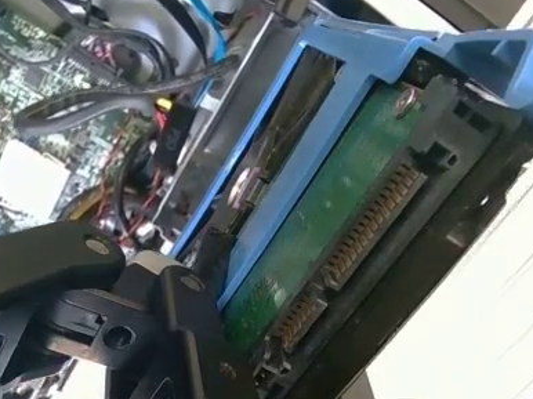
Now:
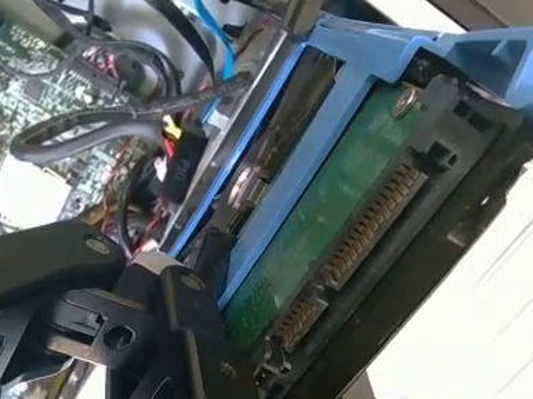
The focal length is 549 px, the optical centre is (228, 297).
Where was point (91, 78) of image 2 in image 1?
[90, 66]
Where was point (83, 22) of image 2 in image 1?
[82, 12]
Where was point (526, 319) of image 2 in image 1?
[510, 302]
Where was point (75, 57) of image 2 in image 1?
[73, 46]
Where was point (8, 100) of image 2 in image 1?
[10, 87]
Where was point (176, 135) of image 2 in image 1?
[167, 107]
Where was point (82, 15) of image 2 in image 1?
[80, 5]
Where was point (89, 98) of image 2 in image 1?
[87, 85]
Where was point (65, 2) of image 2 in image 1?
out of view
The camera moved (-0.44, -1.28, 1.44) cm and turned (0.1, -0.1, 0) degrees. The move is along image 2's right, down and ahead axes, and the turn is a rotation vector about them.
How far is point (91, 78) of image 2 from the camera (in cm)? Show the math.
Match in image 1: (90, 66)
Lens distortion: small
Corrected for the turn = (90, 66) rotated by (-0.1, 0.1, 0) degrees = (91, 67)
Disparity in y = 67 - 78 = -11 px
Pixels from centre = 67 - 297 = -230 px
Depth = (focal length * move down - pixels from centre * move ahead) / disparity = (549 * (-1.28) - (-230) * 1.44) / (-11) = (-702.72 - (-331.2)) / (-11) = -371.52 / (-11) = 33.8 cm
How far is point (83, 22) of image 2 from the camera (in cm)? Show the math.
Match in image 1: (82, 12)
Lens distortion: small
Corrected for the turn = (82, 12) rotated by (-0.1, 0.1, 0) degrees = (83, 13)
Disparity in y = 13 - 22 = -9 px, too small to triangulate
Depth by eye: about 32.0 cm
